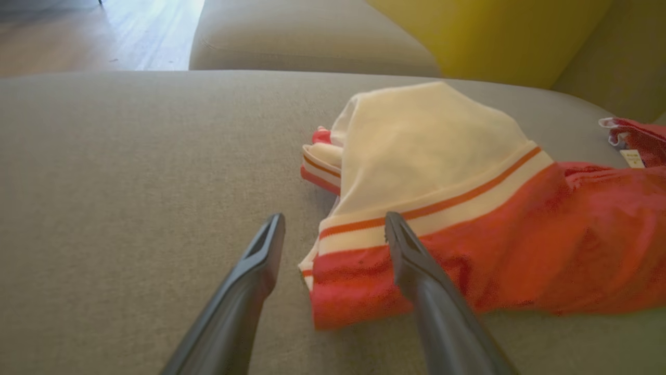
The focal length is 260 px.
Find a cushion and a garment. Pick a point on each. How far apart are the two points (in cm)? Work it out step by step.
Cushion: at (306, 35), depth ≈ 50.5 cm
Garment: at (539, 229), depth ≈ 12.2 cm
Difference across the image ≈ 37.7 cm
Depth difference = 50.5 - 12.2 = 38.3 cm
Total distance = √(difference across the image² + depth difference²) = √(37.7² + 38.3²) = 53.7 cm
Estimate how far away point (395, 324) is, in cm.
13.0
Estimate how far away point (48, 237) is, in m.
0.128
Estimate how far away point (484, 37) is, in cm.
55.7
